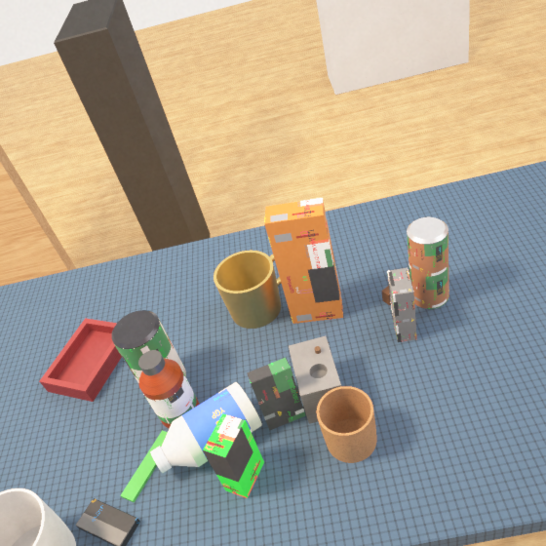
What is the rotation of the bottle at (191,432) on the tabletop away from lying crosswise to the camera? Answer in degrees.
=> 31°
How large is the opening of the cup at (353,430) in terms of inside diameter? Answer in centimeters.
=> 6.0 cm
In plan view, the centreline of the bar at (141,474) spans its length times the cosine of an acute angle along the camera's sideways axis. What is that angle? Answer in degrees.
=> 64°
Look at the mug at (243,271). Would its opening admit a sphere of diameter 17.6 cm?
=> no
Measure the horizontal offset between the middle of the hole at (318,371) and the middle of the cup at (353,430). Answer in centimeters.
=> 6.7 cm
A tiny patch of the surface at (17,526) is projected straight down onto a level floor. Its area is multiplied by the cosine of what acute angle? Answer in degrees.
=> 86°
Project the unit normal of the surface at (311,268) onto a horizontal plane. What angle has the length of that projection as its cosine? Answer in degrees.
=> 0°
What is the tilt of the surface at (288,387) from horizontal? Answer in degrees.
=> 90°
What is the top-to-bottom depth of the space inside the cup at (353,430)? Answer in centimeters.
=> 6.4 cm
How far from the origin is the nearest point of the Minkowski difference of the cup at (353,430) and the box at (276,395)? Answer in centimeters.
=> 3.6 cm
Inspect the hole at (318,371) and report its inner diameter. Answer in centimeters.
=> 2.2 cm
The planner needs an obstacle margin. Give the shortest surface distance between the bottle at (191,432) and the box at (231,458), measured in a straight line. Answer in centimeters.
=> 0.7 cm
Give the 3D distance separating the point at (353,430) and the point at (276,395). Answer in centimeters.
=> 10.7 cm
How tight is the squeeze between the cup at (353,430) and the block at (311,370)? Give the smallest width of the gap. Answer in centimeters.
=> 0.4 cm
